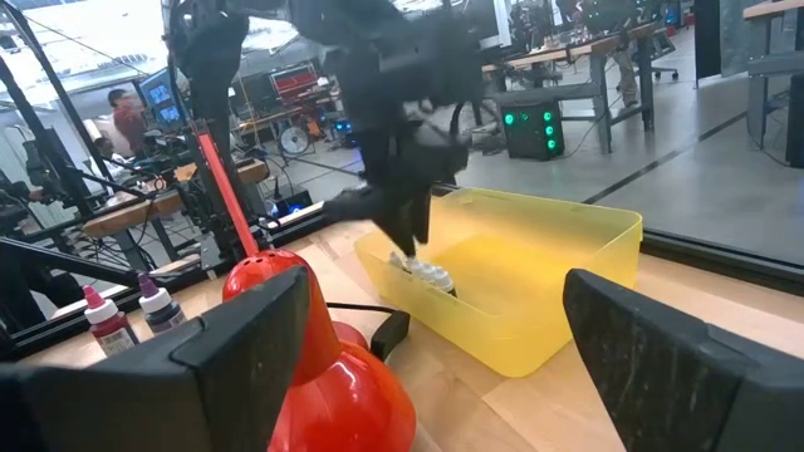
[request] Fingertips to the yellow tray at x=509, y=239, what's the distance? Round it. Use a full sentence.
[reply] The gap from the gripper tips to the yellow tray at x=509, y=239 is around 42 cm.
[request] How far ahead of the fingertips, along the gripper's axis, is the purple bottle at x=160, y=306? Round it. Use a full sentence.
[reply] Looking down the gripper's axis, the fingertips are behind the purple bottle at x=160, y=306 by 27 cm.
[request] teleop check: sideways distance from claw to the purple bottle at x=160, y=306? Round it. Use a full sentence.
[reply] The off-center distance of the purple bottle at x=160, y=306 from the gripper centerline is 27 cm left.
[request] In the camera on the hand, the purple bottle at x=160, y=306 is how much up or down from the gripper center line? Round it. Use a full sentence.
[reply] The vertical component of the purple bottle at x=160, y=306's offset from the gripper axis, in the wrist image, is 17 cm down.
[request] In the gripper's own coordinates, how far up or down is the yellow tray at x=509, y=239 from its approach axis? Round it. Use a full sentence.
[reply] The up/down move of the end effector in its own frame that lines it up with the yellow tray at x=509, y=239 is 14 cm down.
